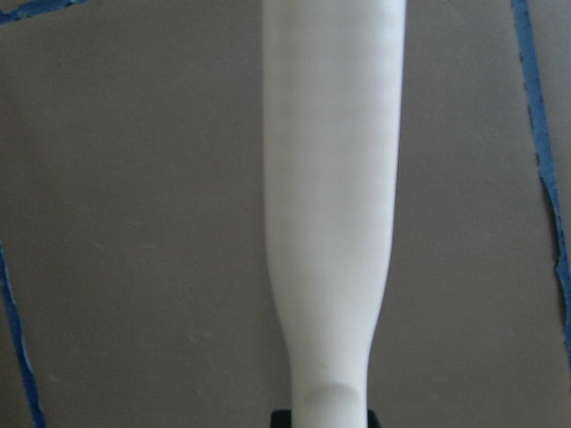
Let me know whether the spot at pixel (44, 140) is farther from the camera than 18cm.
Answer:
Yes.
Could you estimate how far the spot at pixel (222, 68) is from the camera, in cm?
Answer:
Approx. 29cm.
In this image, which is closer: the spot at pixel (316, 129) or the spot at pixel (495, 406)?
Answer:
The spot at pixel (316, 129).
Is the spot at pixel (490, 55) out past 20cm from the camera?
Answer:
Yes.
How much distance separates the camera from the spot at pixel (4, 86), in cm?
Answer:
Approx. 30cm.
